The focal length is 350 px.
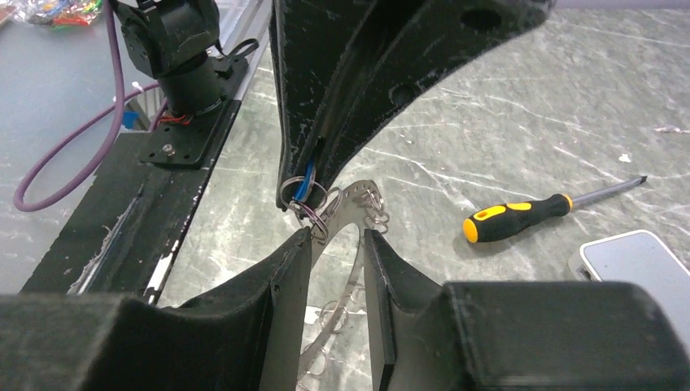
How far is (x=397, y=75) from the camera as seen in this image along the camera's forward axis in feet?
0.296

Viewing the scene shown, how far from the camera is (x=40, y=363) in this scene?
0.030 meters

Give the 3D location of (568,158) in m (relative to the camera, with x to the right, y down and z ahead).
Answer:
(0.228, -0.037, 0.369)

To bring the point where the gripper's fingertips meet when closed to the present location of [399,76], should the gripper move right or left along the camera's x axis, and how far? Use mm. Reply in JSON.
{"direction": "right", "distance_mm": 18}

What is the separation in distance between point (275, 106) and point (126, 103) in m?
0.193

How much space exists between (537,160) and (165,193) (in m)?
0.388

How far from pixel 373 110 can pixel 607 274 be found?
0.871 ft

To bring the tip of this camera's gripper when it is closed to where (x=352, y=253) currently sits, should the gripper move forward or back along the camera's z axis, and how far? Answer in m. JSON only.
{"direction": "forward", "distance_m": 0.163}

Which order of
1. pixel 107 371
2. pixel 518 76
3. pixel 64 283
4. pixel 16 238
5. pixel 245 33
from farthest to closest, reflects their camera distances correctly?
1. pixel 245 33
2. pixel 518 76
3. pixel 16 238
4. pixel 64 283
5. pixel 107 371

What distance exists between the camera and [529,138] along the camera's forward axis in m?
0.388

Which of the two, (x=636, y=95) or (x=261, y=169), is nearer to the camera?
(x=261, y=169)

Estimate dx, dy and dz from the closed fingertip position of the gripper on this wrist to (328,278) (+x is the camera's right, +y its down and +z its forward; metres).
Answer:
(-0.014, 0.053, 0.151)

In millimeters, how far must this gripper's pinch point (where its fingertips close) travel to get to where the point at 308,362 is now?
156

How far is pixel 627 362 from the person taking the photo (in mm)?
29

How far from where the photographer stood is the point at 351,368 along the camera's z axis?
257 mm

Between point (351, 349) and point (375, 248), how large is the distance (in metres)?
0.178

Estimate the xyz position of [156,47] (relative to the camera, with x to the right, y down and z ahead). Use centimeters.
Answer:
(-18.5, -13.9, 33.2)

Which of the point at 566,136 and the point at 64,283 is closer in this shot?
the point at 64,283

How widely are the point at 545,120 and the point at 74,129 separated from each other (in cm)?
56.1

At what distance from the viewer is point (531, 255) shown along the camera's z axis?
304 mm

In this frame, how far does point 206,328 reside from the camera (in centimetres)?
4.5

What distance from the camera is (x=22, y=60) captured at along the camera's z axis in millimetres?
525

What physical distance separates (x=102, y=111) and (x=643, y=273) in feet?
1.912

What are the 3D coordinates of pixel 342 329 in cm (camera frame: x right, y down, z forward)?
(-0.7, 10.5, 27.4)

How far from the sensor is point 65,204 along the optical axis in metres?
0.354

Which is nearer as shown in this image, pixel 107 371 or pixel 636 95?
pixel 107 371

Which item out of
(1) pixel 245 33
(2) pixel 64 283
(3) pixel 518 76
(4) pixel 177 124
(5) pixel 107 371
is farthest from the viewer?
(1) pixel 245 33
